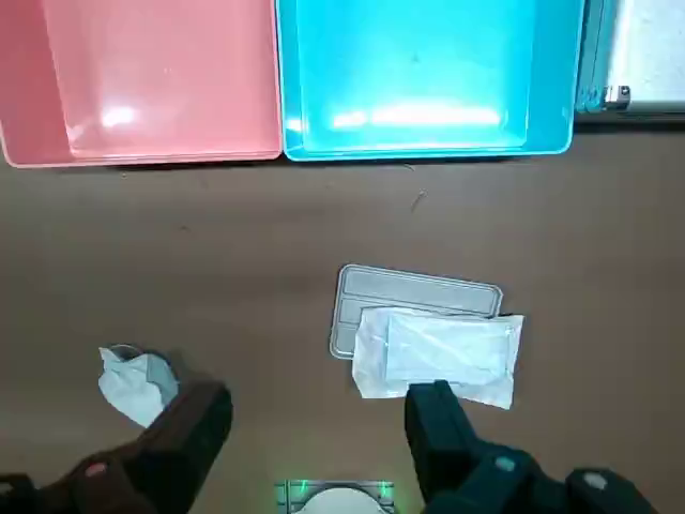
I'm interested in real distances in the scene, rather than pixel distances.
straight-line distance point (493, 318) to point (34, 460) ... 78.3 cm
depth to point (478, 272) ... 59.6 cm
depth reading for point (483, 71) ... 53.1 cm
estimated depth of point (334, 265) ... 59.9 cm
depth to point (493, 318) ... 60.0 cm
